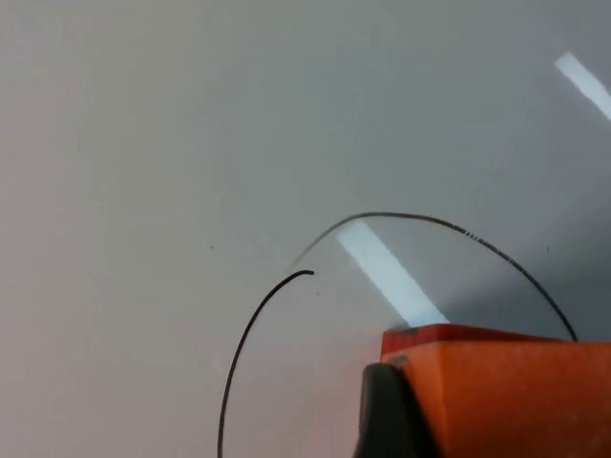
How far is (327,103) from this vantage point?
0.213 metres

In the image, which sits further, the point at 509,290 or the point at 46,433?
the point at 509,290

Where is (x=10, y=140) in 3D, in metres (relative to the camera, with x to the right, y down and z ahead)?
(-0.099, -0.033, 0.197)

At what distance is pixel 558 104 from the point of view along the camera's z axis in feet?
0.735

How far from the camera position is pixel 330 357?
0.633 feet

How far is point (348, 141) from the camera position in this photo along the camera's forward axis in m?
0.210

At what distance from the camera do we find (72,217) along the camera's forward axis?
0.193 meters

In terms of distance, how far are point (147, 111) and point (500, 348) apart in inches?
6.04

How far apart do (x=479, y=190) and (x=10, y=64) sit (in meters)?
0.170

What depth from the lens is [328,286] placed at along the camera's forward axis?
198 millimetres

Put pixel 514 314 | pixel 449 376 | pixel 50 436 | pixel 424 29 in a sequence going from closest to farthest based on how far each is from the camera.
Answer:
pixel 449 376
pixel 50 436
pixel 514 314
pixel 424 29

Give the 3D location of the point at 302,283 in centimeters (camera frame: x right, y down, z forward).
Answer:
(-0.2, 1.5, 19.7)

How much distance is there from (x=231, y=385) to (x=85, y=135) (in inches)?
3.82

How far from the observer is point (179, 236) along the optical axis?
0.196 metres

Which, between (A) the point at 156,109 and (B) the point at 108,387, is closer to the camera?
(B) the point at 108,387

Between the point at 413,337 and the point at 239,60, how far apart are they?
4.64 inches

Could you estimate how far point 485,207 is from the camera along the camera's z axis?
21.1cm

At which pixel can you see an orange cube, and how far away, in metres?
[506,396], 0.091 metres
